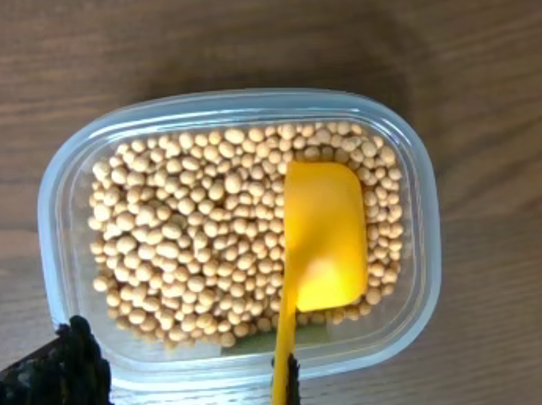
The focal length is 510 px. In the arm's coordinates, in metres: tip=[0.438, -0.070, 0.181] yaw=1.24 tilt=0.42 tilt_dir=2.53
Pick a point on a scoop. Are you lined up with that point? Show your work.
Scoop: at (322, 206)
Going straight down, the gripper lands at: (306, 250)
Offset right in the image ≈ 0.006 m
Offset up in the image ≈ 0.018 m
Image right, in the arm's axes = (cos(yaw), sin(yaw)) = (cos(1.24), sin(1.24)) = (0.325, 0.946)
Image up, in the arm's axes = (-sin(yaw), cos(yaw)) = (-0.946, 0.325)
Move = offset right * image right + offset up * image up = 0.006 * (0.325, 0.946) + 0.018 * (-0.946, 0.325) = (-0.015, 0.012) m
Target = tip + move = (0.438, -0.070) + (-0.015, 0.012) = (0.423, -0.058) m
Distance to move = sqrt((-0.015)^2 + 0.012^2) = 0.019 m
Lined up (within 0.02 m)? 0.019 < 0.02, so yes
